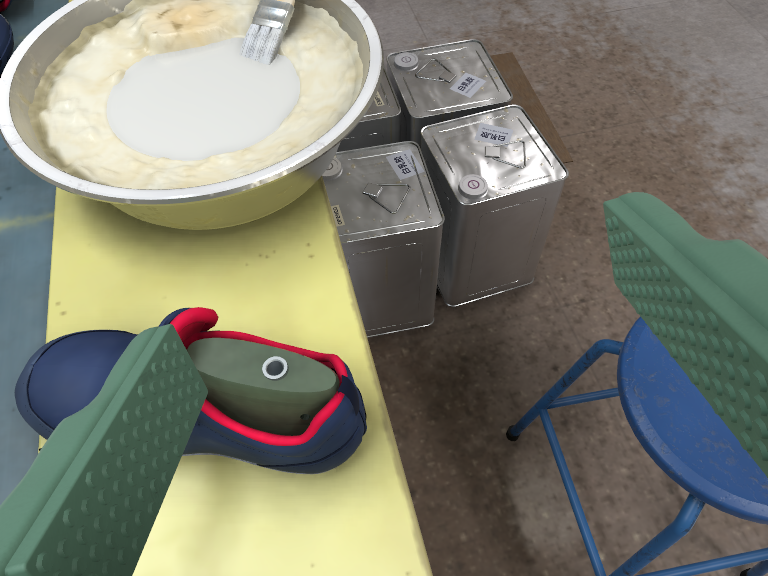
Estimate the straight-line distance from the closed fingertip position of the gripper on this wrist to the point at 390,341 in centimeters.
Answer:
120.2

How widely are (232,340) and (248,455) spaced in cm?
8.9

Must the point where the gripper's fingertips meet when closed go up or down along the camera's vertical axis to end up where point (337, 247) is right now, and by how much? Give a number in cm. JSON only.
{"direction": "up", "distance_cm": 4.1}

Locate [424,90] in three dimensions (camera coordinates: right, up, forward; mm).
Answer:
(87, 422, 1291)

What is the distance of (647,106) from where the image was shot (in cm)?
176.9

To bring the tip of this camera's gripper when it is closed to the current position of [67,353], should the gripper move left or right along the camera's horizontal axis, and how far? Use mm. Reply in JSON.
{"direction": "left", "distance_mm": 231}

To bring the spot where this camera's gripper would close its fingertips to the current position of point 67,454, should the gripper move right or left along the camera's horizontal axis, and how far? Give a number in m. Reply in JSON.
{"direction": "left", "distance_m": 0.058}

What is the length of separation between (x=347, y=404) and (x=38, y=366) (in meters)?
0.232

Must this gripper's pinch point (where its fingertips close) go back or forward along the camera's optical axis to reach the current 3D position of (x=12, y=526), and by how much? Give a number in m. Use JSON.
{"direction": "back", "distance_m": 0.053}

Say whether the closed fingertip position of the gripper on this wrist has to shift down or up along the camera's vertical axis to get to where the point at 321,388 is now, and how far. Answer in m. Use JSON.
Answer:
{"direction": "down", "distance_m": 0.058}

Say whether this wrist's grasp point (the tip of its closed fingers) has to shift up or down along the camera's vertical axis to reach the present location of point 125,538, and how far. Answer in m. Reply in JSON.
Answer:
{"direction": "down", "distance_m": 0.041}

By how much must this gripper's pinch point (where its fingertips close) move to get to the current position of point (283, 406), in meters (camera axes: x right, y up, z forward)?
(-0.065, -0.071, 0.234)

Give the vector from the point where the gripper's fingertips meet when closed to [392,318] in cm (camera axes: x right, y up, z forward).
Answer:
(1.7, -6.2, 115.8)

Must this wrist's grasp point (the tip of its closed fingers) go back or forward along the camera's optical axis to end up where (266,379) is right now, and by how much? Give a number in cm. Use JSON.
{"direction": "forward", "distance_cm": 22.4}

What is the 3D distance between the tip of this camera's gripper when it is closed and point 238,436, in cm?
27.3

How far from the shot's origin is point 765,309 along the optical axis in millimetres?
85

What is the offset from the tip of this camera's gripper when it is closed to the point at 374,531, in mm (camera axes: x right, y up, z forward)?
(-8, -164, 270)

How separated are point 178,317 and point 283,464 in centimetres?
12.9

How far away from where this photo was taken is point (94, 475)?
0.105m

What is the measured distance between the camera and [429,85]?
1.300 metres
